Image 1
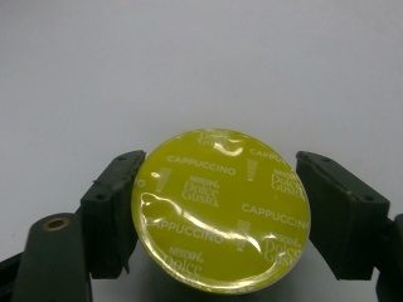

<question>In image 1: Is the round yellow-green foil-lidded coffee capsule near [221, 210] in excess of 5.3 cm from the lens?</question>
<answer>Yes.</answer>
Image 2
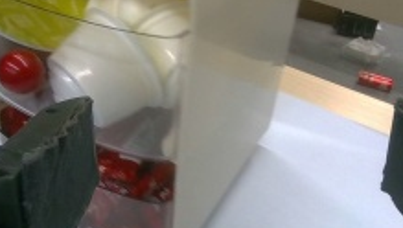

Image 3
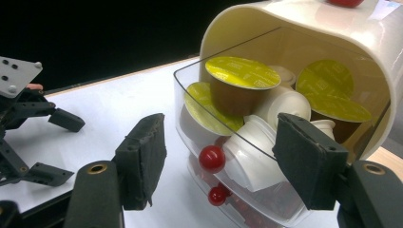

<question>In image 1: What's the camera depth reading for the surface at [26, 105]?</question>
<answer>Approx. 14.6 cm.</answer>
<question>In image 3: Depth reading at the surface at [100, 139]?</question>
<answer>Approx. 30.0 cm.</answer>
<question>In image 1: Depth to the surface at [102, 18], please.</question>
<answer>Approx. 20.3 cm.</answer>
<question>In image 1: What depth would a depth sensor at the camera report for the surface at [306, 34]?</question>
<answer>Approx. 21.4 cm.</answer>
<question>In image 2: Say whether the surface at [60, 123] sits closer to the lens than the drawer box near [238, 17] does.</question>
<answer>Yes.</answer>
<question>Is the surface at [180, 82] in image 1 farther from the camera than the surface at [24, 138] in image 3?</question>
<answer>No.</answer>
